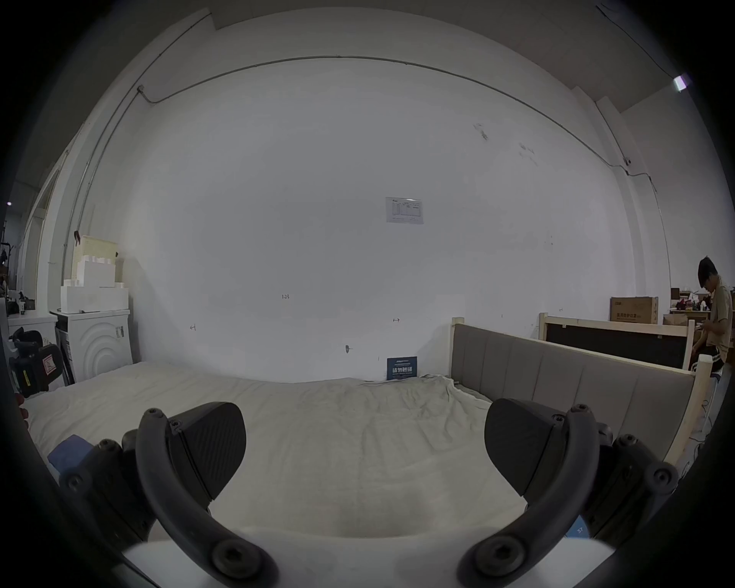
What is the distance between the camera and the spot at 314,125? roughly 1.151 metres
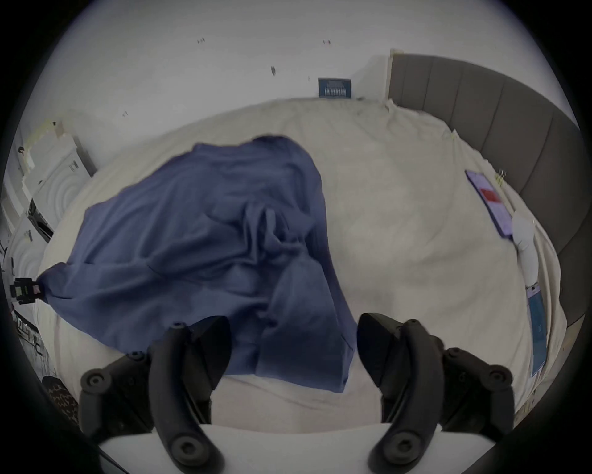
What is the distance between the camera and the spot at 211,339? roughly 0.096 metres
